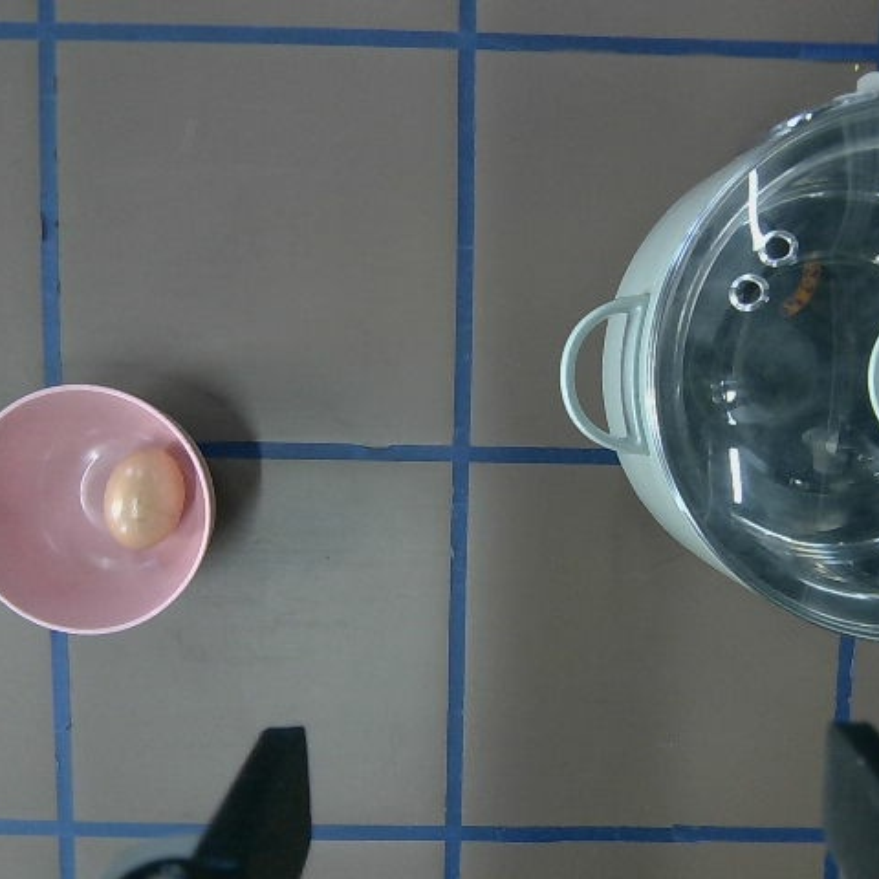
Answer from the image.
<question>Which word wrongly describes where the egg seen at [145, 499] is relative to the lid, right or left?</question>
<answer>right</answer>
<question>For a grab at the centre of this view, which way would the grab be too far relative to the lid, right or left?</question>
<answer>left</answer>
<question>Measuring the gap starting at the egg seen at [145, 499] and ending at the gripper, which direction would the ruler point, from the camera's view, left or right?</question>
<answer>right</answer>
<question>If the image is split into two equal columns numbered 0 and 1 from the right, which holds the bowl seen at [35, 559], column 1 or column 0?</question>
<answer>column 1</answer>
